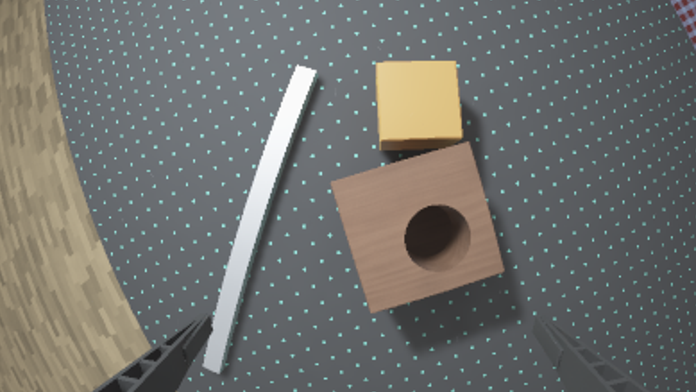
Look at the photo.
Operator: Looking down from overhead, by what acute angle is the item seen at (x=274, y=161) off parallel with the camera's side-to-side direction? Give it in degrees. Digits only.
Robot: 70
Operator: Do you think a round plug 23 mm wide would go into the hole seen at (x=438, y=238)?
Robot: Yes.
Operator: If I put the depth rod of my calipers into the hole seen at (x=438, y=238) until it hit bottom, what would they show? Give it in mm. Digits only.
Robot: 49
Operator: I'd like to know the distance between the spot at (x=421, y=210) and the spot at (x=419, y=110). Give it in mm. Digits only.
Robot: 66
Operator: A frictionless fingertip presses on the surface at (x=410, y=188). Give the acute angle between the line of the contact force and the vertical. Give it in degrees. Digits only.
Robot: 0
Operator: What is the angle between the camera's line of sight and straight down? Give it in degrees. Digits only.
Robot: 4
